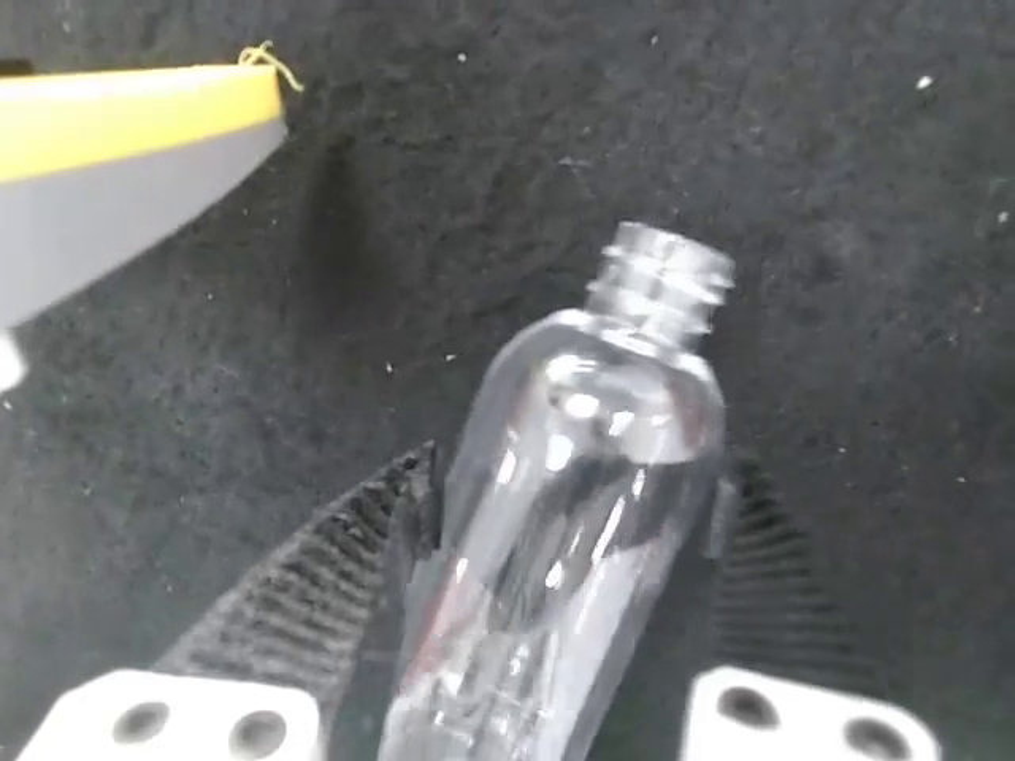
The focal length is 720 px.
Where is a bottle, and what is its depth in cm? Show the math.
Location: (582, 474)
Opposite edges: (451, 469), (678, 551)
Span in the image = √((678 - 451)² + (551 - 469)²) = 241 px
True span ≈ 4.3 cm
Distance = focal length · true span / span in the image = 720 · 4.3 / 241 = 12.8 cm
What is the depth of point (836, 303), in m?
0.133
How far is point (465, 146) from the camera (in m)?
0.139
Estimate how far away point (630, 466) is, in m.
0.118
